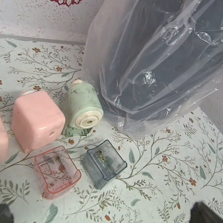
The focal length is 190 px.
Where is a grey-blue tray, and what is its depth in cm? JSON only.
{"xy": [102, 163], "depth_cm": 32.9}
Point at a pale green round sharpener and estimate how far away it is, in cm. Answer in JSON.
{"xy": [84, 107], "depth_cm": 30.1}
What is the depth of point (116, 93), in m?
0.357
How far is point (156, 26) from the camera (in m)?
0.283
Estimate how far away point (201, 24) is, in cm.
25.3
